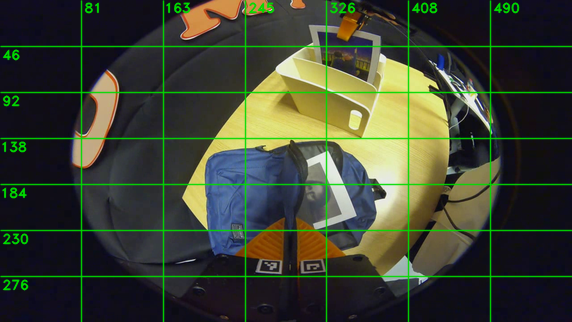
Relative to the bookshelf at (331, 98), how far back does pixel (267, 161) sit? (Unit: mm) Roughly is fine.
73 mm

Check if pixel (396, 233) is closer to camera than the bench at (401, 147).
yes

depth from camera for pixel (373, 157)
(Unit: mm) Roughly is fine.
320 mm

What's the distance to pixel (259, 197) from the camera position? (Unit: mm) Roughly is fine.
310 mm

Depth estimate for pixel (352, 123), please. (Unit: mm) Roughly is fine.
355 mm

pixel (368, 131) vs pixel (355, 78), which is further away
pixel (368, 131)

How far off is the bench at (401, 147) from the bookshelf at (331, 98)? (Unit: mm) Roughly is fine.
253 mm

